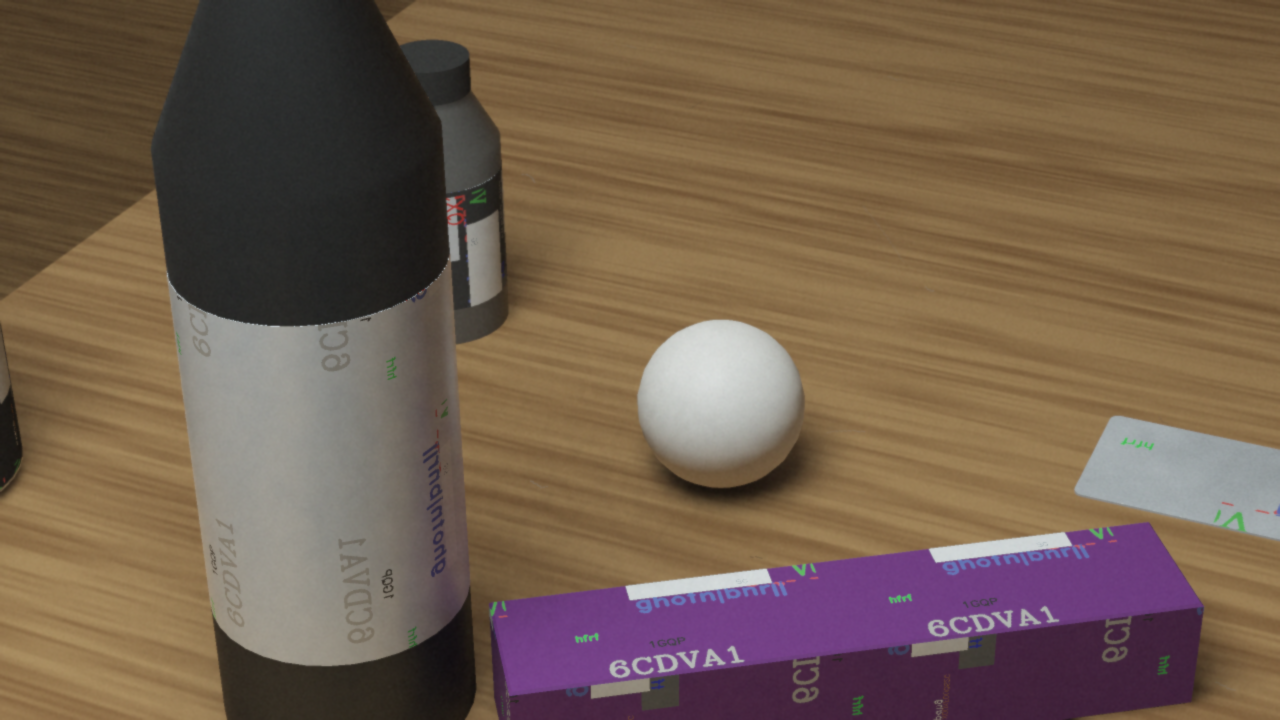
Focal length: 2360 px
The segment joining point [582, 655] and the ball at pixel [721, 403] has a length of 5 inches.
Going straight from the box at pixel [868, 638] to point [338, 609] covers 6 inches.
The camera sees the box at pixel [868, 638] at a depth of 27 inches.
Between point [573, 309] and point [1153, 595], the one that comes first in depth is point [1153, 595].
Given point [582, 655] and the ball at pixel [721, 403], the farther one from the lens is the ball at pixel [721, 403].
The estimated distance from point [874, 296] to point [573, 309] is 5 inches.
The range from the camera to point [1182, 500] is 31 inches.
